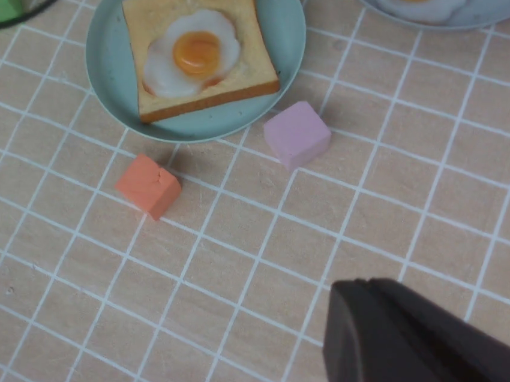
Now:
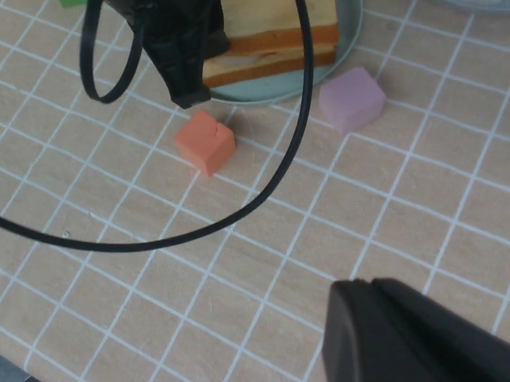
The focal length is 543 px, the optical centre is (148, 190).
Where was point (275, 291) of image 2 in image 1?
[228, 344]
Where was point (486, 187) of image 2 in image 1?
[437, 223]
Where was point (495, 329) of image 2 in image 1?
hidden
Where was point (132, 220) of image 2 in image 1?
[79, 272]
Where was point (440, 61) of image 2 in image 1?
[388, 85]
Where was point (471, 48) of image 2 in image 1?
[420, 69]
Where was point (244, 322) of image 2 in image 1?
[198, 379]
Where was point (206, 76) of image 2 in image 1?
[146, 111]
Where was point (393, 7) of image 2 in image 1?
[338, 24]
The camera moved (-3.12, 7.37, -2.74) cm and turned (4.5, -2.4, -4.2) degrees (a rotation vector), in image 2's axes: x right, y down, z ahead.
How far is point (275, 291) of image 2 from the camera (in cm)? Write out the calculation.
Same point in image 1: (228, 344)
Lens distortion: small
Corrected for the turn = (228, 344) rotated by (-4.5, 2.4, 4.2) degrees = (240, 399)
Shift in y = 399 - 291 = 108 px
Pixels from centre = 399 - 190 = 209 px
Depth = (focal length * move down - pixels from centre * move ahead) / shift = (543 * 7.37 - 209 * (-2.74)) / 108 = (4001.91 - (-572.66)) / 108 = 4574.57 / 108 = 42.4 cm
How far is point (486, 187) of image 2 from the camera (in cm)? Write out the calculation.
Same point in image 1: (437, 223)
Lens distortion: small
Corrected for the turn = (437, 223) rotated by (-4.5, 2.4, 4.2) degrees = (465, 290)
Shift in y = 290 - 187 = 103 px
Pixels from centre = 290 - 190 = 100 px
Depth = (focal length * move down - pixels from centre * move ahead) / shift = (543 * 7.37 - 100 * (-2.74)) / 103 = (4001.91 - (-274)) / 103 = 4275.91 / 103 = 41.5 cm
